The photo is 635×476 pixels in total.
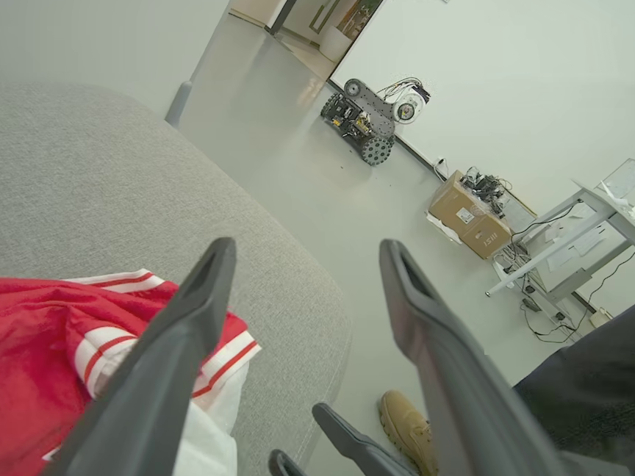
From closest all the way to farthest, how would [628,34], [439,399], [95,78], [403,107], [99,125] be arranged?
1. [439,399]
2. [99,125]
3. [95,78]
4. [403,107]
5. [628,34]

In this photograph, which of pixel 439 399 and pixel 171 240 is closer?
pixel 439 399

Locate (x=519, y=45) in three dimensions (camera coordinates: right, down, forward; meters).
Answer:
(1.738, -1.659, 3.107)

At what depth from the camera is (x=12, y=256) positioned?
0.749ft

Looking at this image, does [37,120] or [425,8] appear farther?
[425,8]

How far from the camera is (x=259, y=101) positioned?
2.17 m

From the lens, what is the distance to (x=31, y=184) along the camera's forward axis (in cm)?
27.9

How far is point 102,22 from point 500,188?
2.98 m

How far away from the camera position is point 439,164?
11.936 ft

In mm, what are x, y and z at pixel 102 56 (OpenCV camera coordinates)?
(-462, -391, 731)

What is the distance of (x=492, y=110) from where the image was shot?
3.33m

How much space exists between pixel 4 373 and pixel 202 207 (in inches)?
10.91

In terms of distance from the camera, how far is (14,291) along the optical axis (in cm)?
18.2

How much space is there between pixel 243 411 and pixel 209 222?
21.1 cm

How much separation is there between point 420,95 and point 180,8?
1.97 m

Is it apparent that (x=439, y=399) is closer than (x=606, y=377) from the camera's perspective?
Yes

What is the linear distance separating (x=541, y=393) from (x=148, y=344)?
79.3 centimetres

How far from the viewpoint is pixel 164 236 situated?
34.2cm

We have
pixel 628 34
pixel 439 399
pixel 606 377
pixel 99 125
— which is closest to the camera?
pixel 439 399

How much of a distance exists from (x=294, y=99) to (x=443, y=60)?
162.6 cm

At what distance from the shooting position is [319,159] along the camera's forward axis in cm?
208.8

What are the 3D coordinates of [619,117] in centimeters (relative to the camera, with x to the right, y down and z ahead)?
(250.6, -99.8, 301.8)

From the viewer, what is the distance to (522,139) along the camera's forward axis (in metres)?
3.32
